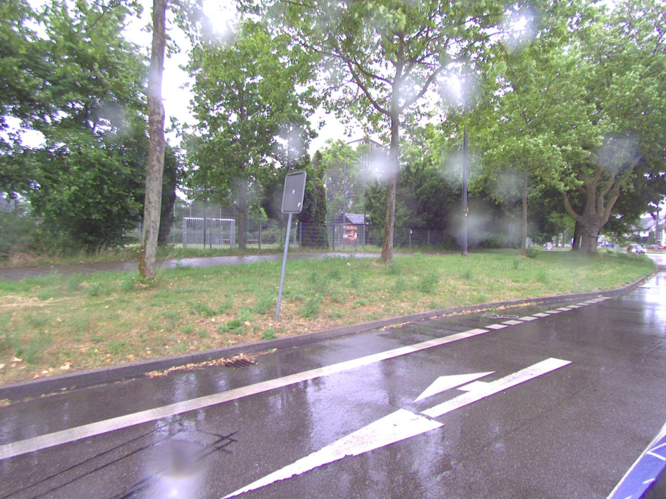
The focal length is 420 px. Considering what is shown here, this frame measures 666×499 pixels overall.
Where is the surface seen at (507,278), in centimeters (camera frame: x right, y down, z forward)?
(575, 90, 1391)

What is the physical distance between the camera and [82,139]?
14197 millimetres

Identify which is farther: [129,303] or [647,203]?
[647,203]

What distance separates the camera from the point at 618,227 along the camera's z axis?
38.9m

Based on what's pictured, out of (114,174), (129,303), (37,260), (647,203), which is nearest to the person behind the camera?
(129,303)

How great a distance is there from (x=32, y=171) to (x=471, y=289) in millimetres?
13861

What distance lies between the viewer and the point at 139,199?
1621 centimetres

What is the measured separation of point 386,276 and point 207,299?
226 inches

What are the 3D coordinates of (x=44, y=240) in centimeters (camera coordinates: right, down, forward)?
(-912, -27, 1304)

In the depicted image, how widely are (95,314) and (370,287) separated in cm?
587

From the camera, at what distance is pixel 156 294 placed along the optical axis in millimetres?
7652

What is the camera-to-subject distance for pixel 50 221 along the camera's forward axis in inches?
547

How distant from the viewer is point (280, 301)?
23.2 ft

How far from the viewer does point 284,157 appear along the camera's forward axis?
69.7 feet

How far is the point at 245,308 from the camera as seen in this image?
7.22m

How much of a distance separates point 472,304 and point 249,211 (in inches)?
573

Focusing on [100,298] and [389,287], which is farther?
[389,287]

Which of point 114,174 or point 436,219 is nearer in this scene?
point 114,174

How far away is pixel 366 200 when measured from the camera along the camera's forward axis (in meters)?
29.9

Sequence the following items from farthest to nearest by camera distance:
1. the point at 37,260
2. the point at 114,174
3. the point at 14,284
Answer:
the point at 114,174, the point at 37,260, the point at 14,284

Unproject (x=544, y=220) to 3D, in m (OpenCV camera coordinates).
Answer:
(26.03, -3.44, 52.22)

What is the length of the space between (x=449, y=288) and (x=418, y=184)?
1958cm

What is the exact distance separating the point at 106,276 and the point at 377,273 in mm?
7125
